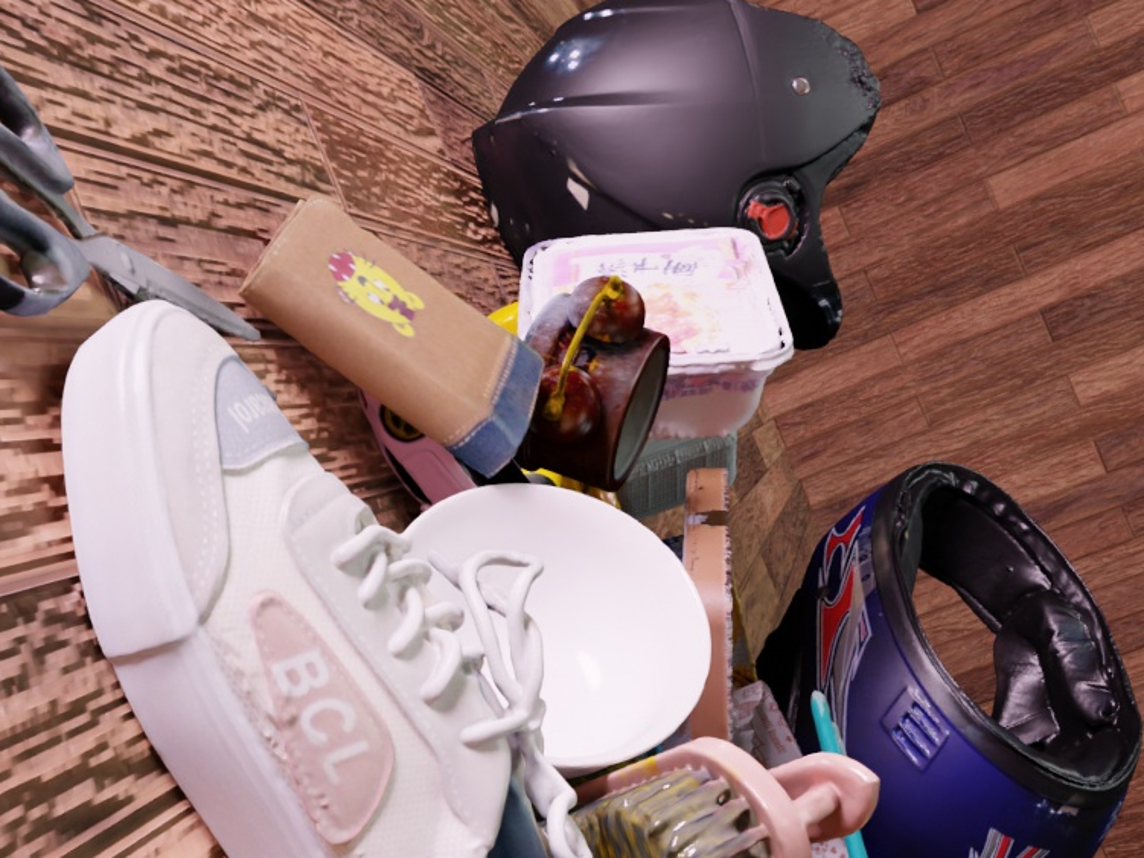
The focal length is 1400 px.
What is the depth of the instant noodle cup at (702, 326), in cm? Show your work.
Opposite edges: (519, 333), (791, 333)
True span ≈ 14.7 cm
Span in the image = 791 - 519 = 272 px
Distance from the camera = focal length * true span / span in the image = 1400 * 14.7 / 272 = 75.7 cm
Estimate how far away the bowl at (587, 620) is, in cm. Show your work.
Opposite edges: (471, 488), (641, 755)
True span ≈ 11.5 cm
Span in the image = sqrt((641 - 471)^2 + (755 - 488)^2) = 317 px
Distance from the camera = focal length * true span / span in the image = 1400 * 11.5 / 317 = 50.8 cm
